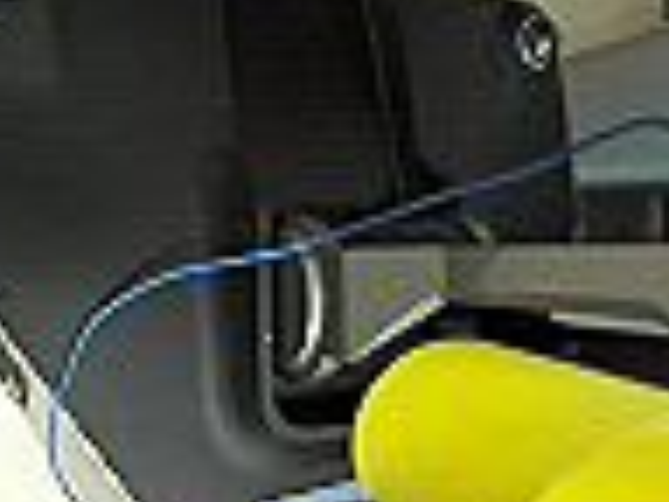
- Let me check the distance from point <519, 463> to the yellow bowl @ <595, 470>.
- 1.6 centimeters
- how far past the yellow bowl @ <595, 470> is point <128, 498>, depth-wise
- 27.8 centimeters farther.
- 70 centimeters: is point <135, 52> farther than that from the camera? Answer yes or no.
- no
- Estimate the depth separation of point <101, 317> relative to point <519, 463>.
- Around 26.9 centimeters, I think.
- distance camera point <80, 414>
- The depth is 40.7 centimeters.
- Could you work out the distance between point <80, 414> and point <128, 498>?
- The distance is about 6.8 centimeters.
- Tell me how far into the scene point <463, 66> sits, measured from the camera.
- Estimated at 65.6 centimeters.
